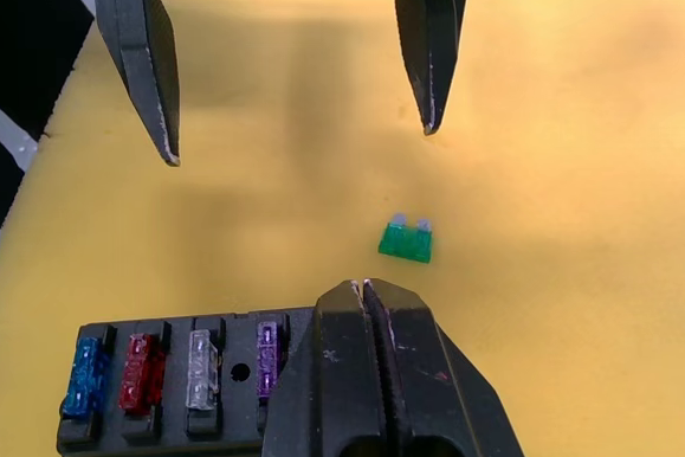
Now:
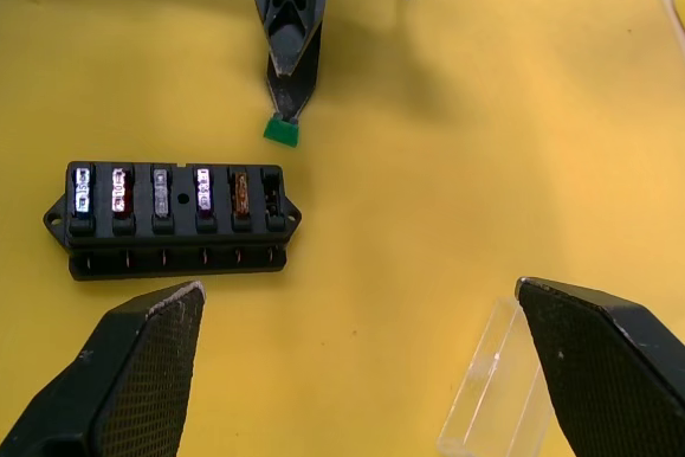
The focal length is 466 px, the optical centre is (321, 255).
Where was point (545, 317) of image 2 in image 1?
on the gripper
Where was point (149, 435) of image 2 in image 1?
on the gripper
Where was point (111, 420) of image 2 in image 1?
on the gripper
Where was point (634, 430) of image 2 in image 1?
on the gripper
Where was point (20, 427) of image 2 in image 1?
on the gripper
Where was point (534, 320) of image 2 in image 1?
on the gripper
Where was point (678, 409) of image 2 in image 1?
on the gripper
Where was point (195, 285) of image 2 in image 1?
on the gripper
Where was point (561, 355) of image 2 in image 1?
on the gripper
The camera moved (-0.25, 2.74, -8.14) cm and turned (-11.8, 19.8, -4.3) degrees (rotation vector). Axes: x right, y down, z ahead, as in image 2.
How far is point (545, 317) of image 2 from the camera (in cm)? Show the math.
Match in image 1: it moves with the camera, so can't triangulate
Estimated depth ~ 9.2 cm
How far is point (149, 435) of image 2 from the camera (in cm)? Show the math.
Match in image 1: it moves with the camera, so can't triangulate
Estimated depth ~ 7.1 cm
